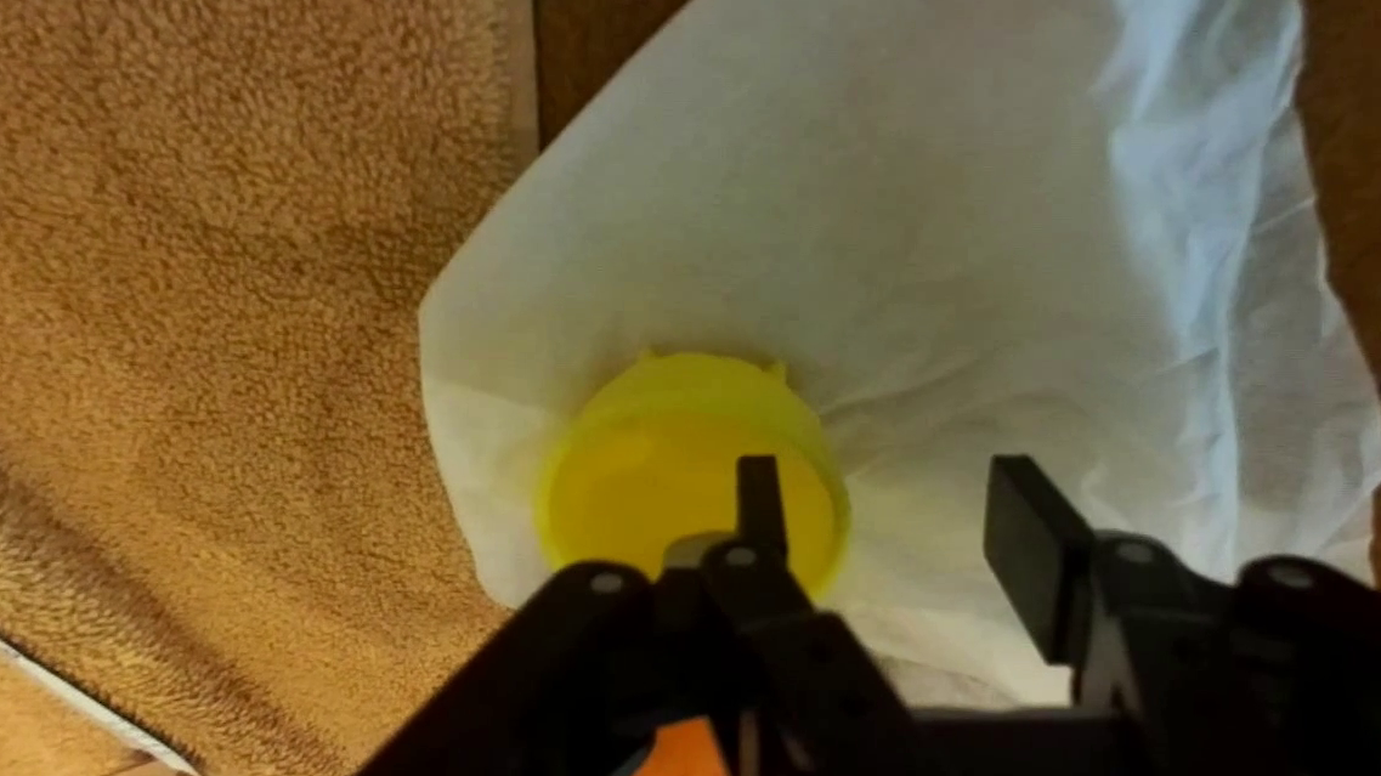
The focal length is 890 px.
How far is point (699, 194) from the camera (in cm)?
15.8
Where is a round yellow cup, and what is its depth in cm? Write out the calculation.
Pixel: (635, 486)
Edges: (547, 454), (842, 483)
Apparent size = √((842 − 547)² + (483 − 454)²) = 296 px
True size ≈ 5.5 cm
Distance = focal length × true size / apparent size = 890 × 5.5 / 296 = 16.5 cm
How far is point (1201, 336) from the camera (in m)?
0.158
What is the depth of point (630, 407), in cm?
16.1
